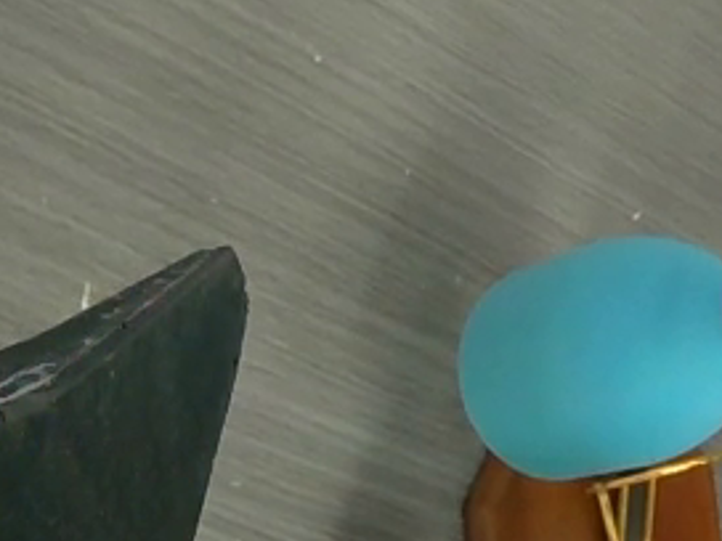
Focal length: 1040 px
- Estimate the real-world distance between the spot at pixel x=17, y=152 and the spot at pixel x=521, y=446. Reply in plain English.
- The direct distance between the spot at pixel x=17, y=152 and the spot at pixel x=521, y=446 works out to 22.5 cm.
- Estimate the real-world distance between the spot at pixel x=407, y=104 and the spot at pixel x=152, y=210. Reply in plain English.
- The direct distance between the spot at pixel x=407, y=104 and the spot at pixel x=152, y=210 works out to 12.8 cm.
- Estimate the real-world distance between the spot at pixel x=160, y=70 and the spot at pixel x=433, y=316. Reply in plain English.
- The direct distance between the spot at pixel x=160, y=70 and the spot at pixel x=433, y=316 works out to 16.0 cm.
- How far is the spot at pixel x=654, y=205 from where the picture was taken? Reply in plain English.
- The spot at pixel x=654, y=205 sits 53.8 cm from the camera.
- From the camera's point of view, which is nearer: the spot at pixel x=152, y=210 or the spot at pixel x=521, y=446? Reply in plain English.
- In this photo, of the spot at pixel x=152, y=210 and the spot at pixel x=521, y=446, the one closer to the camera is the spot at pixel x=521, y=446.
- I want the one farther from the camera, the spot at pixel x=407, y=104 or the spot at pixel x=17, y=152. Reply in plain English.
- Of the spot at pixel x=407, y=104 and the spot at pixel x=17, y=152, the one farther from the camera is the spot at pixel x=407, y=104.
- The spot at pixel x=160, y=70 — depth? Reply in plain English.
- Relative to the camera, the spot at pixel x=160, y=70 sits at a depth of 45.1 cm.
- How far into the scene is the spot at pixel x=433, y=316, counting from the camera? Reply in plain English.
- The range from the camera to the spot at pixel x=433, y=316 is 48.0 cm.
